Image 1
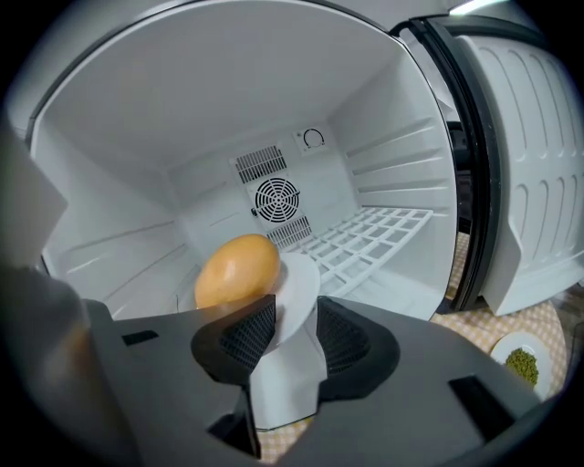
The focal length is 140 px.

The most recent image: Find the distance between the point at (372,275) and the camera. The range from the camera to the point at (372,275) is 12.5 inches.
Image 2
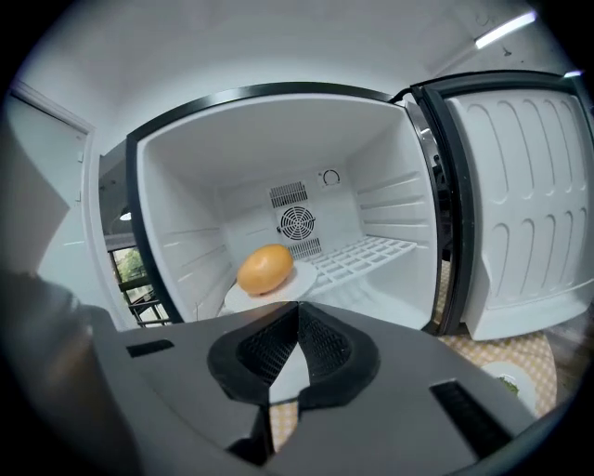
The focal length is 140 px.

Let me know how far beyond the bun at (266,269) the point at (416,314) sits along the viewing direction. In this image, the point at (416,314) is behind the bun at (266,269) by roughly 1.9 inches.
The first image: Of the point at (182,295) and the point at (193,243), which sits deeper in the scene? Comparing the point at (193,243) and the point at (182,295), the more distant object is the point at (193,243).
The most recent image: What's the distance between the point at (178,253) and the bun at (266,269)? The point at (178,253) and the bun at (266,269) are 4.4 inches apart.
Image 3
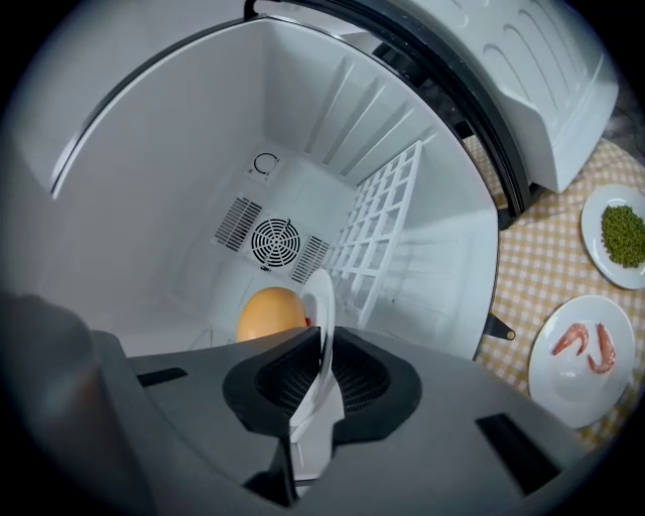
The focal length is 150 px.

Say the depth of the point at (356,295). The point at (356,295) is at a depth of 5.4 inches.
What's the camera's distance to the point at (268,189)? In this image, the depth of the point at (268,189) is roughly 9.9 inches.
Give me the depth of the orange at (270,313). Looking through the camera, the orange at (270,313) is about 4.7 inches away.
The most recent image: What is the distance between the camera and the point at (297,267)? Along the camera's viewing axis, the point at (297,267) is 10.5 inches out.
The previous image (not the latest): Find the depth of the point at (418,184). The point at (418,184) sits 7.3 inches from the camera.
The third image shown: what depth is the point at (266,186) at Measured from the camera, the point at (266,186) is 9.9 inches away.
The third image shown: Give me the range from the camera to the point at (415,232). Along the camera's viewing axis, the point at (415,232) is 12.6 inches out.
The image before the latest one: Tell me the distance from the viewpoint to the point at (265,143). The camera sees the point at (265,143) at a depth of 7.4 inches.
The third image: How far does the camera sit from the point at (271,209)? The camera is separated from the point at (271,209) by 10.0 inches.
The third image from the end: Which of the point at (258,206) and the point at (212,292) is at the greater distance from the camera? Comparing the point at (212,292) and the point at (258,206), the more distant object is the point at (258,206).
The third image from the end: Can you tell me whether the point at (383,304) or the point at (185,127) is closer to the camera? The point at (383,304) and the point at (185,127) differ in depth, and the closer of them is the point at (185,127).
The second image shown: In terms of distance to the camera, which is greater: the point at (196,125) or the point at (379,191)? Comparing the point at (196,125) with the point at (379,191), the object at greater depth is the point at (379,191).
